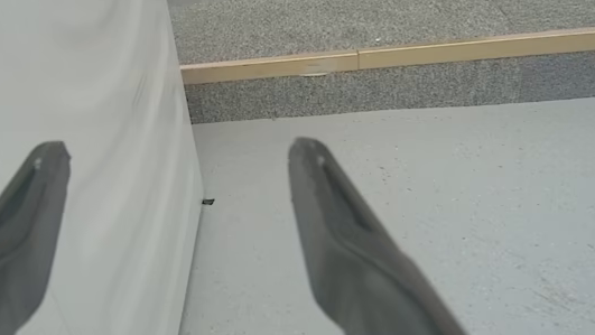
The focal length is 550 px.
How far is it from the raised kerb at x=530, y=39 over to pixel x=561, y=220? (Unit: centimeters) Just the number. 29.6
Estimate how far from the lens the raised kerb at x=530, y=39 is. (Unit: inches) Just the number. 35.6
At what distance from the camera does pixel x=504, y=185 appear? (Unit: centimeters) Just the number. 81.7
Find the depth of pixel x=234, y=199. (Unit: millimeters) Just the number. 817
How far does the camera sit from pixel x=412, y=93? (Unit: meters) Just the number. 0.950
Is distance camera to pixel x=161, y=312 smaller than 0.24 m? nope
